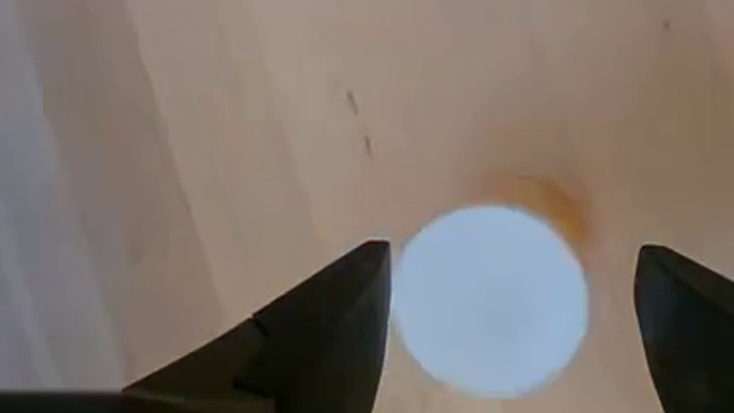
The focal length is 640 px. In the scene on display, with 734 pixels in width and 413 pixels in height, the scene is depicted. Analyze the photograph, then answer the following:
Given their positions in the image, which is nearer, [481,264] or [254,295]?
[481,264]

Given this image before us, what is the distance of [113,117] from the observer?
0.825 feet

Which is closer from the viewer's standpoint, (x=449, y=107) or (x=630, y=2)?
(x=630, y=2)

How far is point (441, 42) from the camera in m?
0.201

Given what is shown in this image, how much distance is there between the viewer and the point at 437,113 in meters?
0.206

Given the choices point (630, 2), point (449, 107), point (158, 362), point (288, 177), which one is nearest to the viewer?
point (630, 2)

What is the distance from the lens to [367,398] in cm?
9.3

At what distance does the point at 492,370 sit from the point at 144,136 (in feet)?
0.540

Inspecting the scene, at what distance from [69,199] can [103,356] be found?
0.064 meters

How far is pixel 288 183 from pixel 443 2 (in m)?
0.083

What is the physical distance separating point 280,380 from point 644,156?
155mm

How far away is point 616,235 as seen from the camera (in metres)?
0.191

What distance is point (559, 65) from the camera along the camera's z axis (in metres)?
0.189

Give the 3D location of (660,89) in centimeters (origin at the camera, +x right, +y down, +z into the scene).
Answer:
(8.8, -3.5, 17.9)

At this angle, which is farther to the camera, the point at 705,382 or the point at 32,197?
the point at 32,197

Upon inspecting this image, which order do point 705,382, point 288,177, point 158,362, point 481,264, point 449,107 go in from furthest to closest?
point 158,362
point 288,177
point 449,107
point 481,264
point 705,382

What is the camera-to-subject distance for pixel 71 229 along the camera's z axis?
0.267m

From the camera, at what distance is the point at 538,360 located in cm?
13.8

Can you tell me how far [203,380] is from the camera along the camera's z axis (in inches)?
2.58

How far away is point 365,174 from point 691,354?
0.484 feet

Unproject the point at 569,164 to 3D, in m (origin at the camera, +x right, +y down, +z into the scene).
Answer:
(0.064, -0.013, 0.193)

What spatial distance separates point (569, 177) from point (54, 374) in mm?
223

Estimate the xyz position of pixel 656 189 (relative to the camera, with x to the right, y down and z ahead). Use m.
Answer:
(0.088, -0.005, 0.185)
